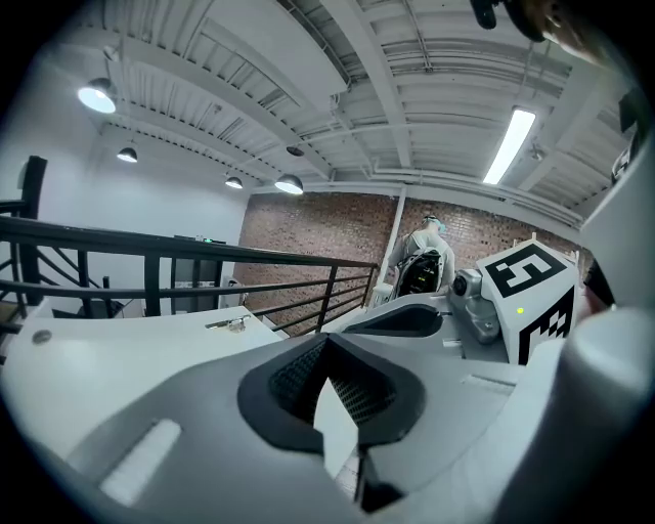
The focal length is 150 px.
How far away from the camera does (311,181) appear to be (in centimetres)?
419.5

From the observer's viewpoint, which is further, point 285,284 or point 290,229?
point 290,229

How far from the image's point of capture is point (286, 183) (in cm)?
240.8

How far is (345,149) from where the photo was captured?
2706 millimetres

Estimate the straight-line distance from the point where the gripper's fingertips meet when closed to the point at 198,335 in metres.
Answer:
0.507

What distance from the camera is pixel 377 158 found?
2494mm

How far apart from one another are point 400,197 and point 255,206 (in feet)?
17.153

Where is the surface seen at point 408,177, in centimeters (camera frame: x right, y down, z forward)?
(141.5, -139.0, 229.4)

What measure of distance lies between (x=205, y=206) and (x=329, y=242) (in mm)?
4826

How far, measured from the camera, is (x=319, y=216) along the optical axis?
3.797 m

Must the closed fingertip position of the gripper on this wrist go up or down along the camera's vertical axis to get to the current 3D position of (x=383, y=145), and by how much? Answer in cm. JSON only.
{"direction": "up", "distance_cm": 200.1}

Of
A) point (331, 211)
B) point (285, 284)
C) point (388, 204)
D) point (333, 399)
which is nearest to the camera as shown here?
point (333, 399)

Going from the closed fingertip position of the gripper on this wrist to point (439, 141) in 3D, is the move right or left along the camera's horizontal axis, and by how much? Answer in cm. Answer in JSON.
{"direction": "right", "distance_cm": 165.5}

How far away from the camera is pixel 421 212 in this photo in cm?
253.2

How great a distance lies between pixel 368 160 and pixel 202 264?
664.9 cm

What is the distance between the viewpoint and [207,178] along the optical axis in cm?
433.1

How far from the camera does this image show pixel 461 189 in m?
2.098

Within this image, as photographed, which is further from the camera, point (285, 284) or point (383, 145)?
point (383, 145)

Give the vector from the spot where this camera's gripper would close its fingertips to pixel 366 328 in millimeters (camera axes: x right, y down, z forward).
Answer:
(30, 12, 25)

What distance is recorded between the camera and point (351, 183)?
320.4 centimetres

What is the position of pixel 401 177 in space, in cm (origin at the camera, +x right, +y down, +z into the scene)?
(131.9, -141.9, 237.3)

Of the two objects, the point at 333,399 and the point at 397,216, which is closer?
the point at 333,399

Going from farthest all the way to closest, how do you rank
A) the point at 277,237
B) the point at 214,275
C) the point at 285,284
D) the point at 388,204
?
1. the point at 214,275
2. the point at 277,237
3. the point at 388,204
4. the point at 285,284

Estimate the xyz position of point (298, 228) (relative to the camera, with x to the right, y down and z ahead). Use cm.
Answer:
(-77.3, -81.5, 415.8)

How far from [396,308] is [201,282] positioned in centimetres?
737.5

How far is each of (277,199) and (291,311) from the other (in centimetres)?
359.6

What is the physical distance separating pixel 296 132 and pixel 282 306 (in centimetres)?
305.1
